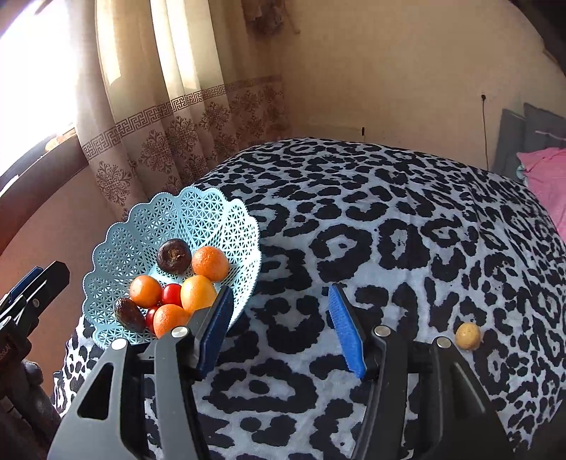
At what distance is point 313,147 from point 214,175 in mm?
212

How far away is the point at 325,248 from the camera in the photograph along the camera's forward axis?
0.243m

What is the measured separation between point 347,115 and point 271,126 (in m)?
0.559

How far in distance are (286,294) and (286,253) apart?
0.176 feet

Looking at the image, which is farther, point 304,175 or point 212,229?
point 304,175

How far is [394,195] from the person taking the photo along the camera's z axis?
29.1 cm

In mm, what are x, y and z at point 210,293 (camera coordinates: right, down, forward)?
(-66, 56, 190)

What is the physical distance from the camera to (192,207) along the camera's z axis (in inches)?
10.45

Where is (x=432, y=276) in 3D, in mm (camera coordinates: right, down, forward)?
(164, 46, 191)

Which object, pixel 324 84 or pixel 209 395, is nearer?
pixel 209 395

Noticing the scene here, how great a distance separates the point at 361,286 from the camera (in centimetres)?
20.1

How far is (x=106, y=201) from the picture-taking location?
52.2cm

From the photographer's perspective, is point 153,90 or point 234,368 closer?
point 234,368

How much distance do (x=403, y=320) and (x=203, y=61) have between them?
1.059 metres

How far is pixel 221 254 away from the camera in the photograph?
0.215 metres

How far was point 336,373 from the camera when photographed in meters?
0.147

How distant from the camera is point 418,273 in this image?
0.648 feet

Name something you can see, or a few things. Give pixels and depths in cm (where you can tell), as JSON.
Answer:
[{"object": "light-blue lattice basket", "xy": [212, 216], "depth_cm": 26.0}, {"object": "pink pillow", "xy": [545, 177]}, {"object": "small yellow fruit", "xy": [467, 336]}]
